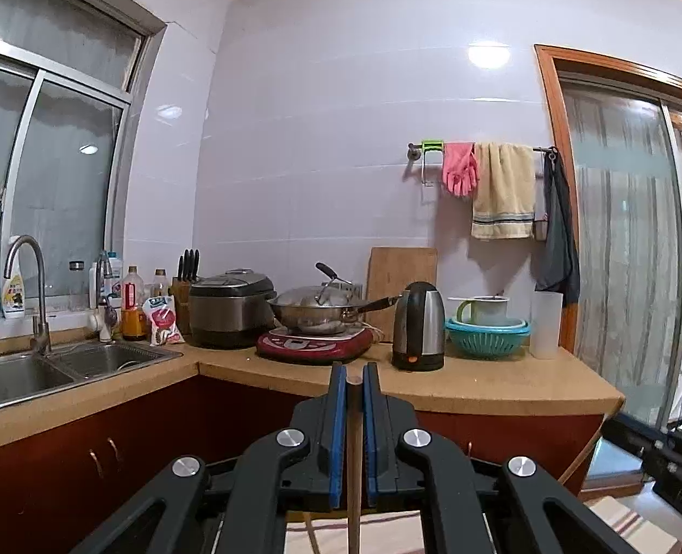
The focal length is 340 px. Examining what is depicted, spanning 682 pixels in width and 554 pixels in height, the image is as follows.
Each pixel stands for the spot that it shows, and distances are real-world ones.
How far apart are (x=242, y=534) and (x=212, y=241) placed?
167.5 cm

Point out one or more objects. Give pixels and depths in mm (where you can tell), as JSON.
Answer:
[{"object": "sink", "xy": [2, 379]}, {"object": "sliding door", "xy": [643, 265], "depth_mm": 1151}, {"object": "wooden chopstick", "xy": [354, 505]}, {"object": "L-shaped counter", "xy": [490, 384], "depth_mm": 721}]

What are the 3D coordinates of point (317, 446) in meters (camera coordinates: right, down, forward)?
(-0.007, 0.043, 0.078)

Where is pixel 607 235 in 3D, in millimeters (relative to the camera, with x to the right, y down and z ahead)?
(1270, -214, 1227)

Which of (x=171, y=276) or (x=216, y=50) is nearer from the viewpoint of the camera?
(x=171, y=276)

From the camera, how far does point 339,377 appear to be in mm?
108

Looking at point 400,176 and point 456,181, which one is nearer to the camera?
point 456,181

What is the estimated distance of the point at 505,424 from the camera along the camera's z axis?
2.054 ft

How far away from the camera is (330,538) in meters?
0.46

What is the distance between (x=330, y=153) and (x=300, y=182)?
18.1cm

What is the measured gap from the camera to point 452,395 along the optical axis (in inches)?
26.48

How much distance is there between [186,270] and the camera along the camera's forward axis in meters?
1.22

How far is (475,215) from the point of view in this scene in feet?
3.67

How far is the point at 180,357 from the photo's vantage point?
0.92 meters

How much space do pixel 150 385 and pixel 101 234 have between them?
938 mm

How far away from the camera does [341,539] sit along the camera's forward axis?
0.46m

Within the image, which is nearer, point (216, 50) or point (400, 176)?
point (400, 176)

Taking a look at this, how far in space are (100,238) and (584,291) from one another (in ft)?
7.37
